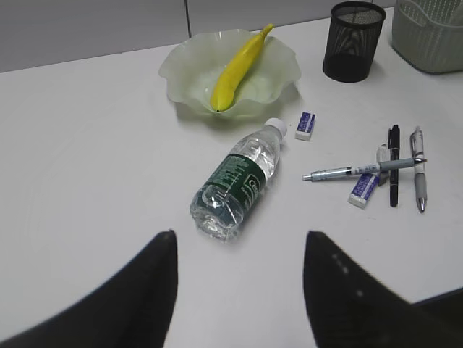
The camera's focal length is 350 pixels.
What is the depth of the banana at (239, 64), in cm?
57.1
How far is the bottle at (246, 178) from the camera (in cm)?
39.2
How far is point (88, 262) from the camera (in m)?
0.391
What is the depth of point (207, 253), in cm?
39.3
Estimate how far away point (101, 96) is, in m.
0.594
